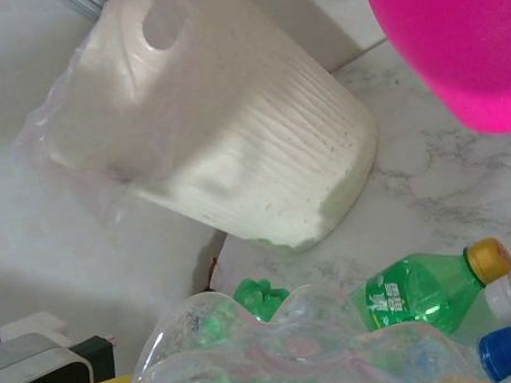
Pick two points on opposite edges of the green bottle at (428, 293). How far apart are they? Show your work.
True span ≈ 9.5 cm
Edge pixels: (359, 308), (497, 279)
Span in pixels = sqrt((497 - 359)^2 + (308 - 279)^2) = 141 px
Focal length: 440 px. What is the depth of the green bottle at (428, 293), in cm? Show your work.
Distance = focal length * true span / span in pixels = 440 * 9.5 / 141 = 29.6 cm
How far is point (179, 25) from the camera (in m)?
0.358
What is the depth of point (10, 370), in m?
0.111
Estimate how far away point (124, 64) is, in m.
0.343
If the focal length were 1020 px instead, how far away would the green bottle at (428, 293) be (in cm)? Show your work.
Distance = focal length * true span / span in pixels = 1020 * 9.5 / 141 = 68.7 cm
